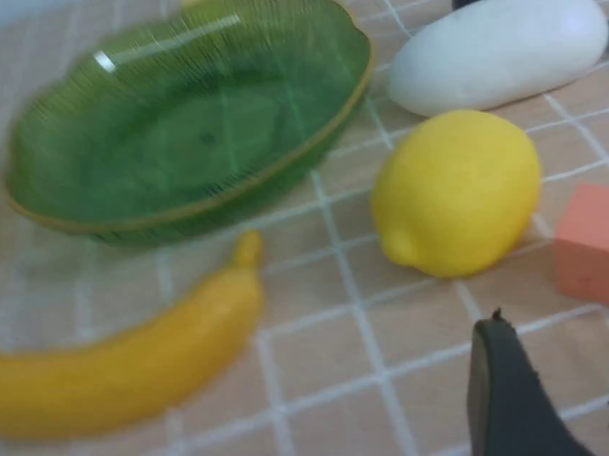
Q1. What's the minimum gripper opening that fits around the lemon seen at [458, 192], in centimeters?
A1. 6.6 cm

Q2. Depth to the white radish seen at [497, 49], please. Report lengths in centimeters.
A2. 35.3 cm

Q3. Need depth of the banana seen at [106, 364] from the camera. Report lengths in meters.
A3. 0.280 m

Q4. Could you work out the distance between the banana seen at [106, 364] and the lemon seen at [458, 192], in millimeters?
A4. 166 mm

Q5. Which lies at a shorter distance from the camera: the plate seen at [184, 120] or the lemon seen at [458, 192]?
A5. the lemon

